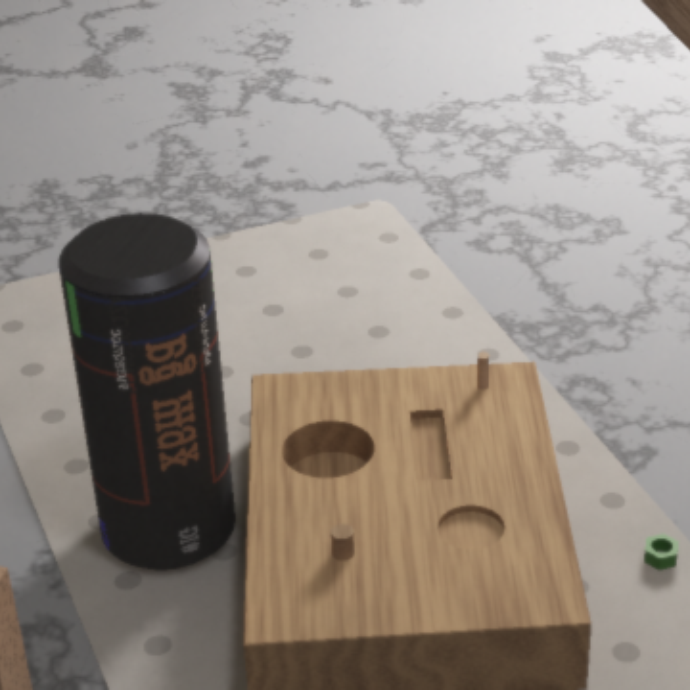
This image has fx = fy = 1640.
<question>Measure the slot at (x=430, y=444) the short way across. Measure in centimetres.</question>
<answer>1.4</answer>
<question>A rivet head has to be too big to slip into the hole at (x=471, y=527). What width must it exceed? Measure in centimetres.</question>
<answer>2.5</answer>
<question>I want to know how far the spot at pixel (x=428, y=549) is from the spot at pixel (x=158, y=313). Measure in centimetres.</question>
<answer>13.1</answer>
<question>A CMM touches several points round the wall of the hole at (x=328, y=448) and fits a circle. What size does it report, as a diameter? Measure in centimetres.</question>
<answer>3.7</answer>
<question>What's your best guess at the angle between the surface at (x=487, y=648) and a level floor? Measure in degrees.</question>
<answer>90</answer>
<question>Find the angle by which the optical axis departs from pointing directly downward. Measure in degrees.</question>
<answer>55</answer>
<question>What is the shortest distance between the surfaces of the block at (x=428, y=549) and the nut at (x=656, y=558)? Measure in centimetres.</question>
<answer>3.2</answer>
